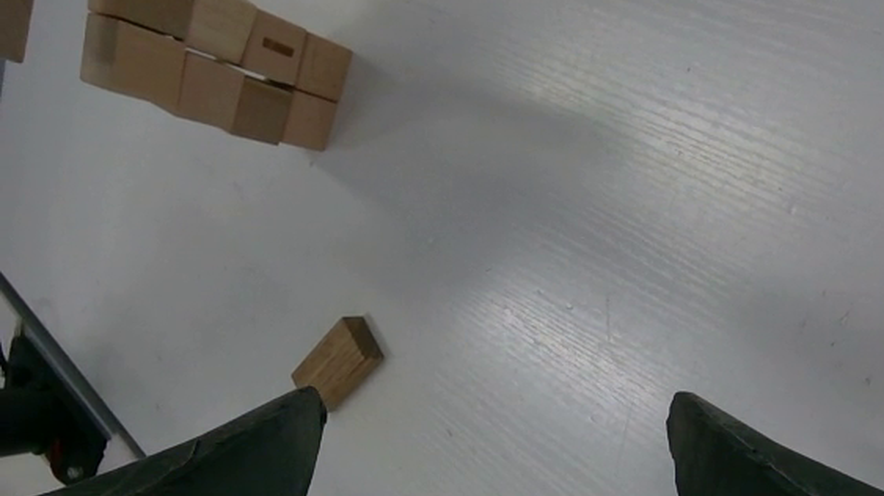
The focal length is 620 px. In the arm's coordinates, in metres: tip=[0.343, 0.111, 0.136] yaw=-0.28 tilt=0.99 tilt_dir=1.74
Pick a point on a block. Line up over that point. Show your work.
Block: at (347, 357)
Where the gripper would land: (671, 367)
Error right in the image ≈ -0.177 m
Error up in the image ≈ -0.002 m
Image right, in the arm's axes = (cos(yaw), sin(yaw)) = (cos(-0.28), sin(-0.28)) = (0.961, -0.276)
Image up, in the arm's axes = (-sin(yaw), cos(yaw)) = (0.276, 0.961)
Move = error right × image right + error up × image up = -0.177 × (0.961, -0.276) + (-0.002) × (0.276, 0.961) = (-0.171, 0.047) m
Goal = tip + move = (0.343, 0.111) + (-0.171, 0.047) = (0.172, 0.158) m
Distance to move = √((-0.171)² + 0.047²) = 0.177 m
Lined up before the move (within 0.02 m)? 0.177 ≥ 0.02, so no
